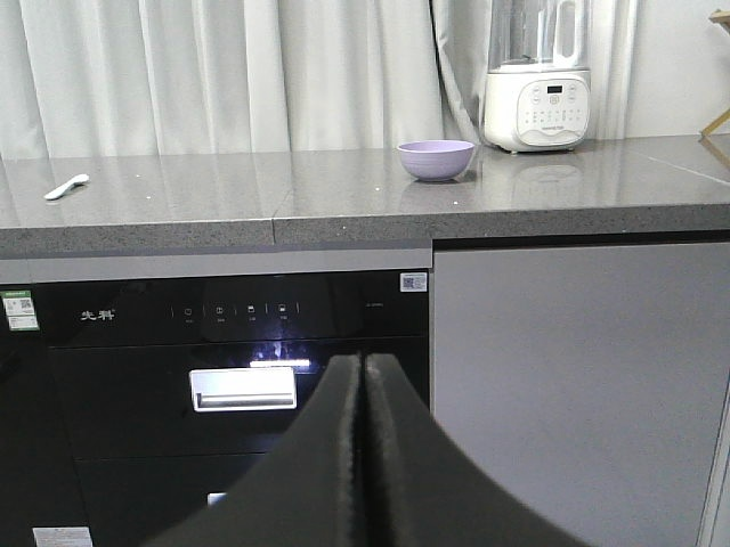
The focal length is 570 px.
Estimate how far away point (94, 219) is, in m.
0.841
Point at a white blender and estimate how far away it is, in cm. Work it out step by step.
Pixel: (538, 79)
Edges: (487, 76), (589, 76)
Size in pixels = 589 − 487 = 102 px
Real size ≈ 20.6 cm
Depth = focal length × real size ÷ size in pixels = 570 × 20.6 ÷ 102 = 115.1 cm
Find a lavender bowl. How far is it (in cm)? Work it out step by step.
Pixel: (429, 160)
Edges: (400, 160), (469, 160)
Size in pixels = 469 − 400 = 69 px
Real size ≈ 11.6 cm
Depth = focal length × real size ÷ size in pixels = 570 × 11.6 ÷ 69 = 95.8 cm
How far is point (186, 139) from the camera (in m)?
1.421
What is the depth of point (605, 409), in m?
0.920
